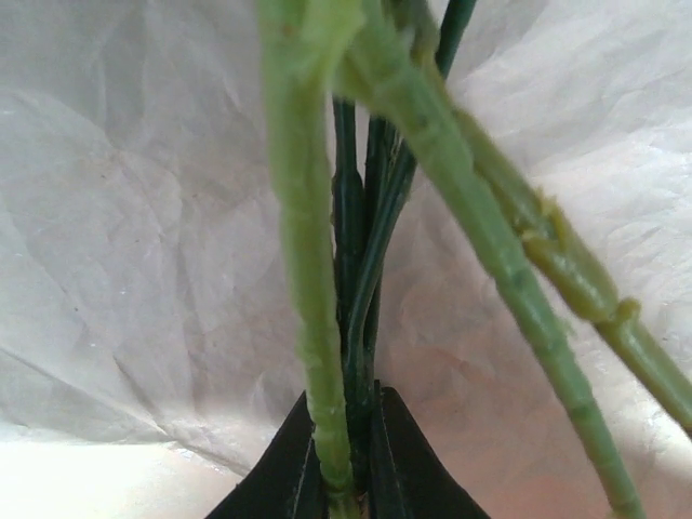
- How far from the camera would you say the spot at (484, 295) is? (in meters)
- Approximately 0.085 meters.
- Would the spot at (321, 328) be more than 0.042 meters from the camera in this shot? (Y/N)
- Y.
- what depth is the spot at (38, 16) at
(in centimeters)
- Approximately 6.3 centimeters.
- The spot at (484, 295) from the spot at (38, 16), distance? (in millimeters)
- Approximately 89 millimeters.
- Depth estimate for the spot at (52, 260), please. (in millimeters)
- Approximately 76 millimeters.
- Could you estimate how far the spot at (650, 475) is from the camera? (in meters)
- Approximately 0.105 meters.
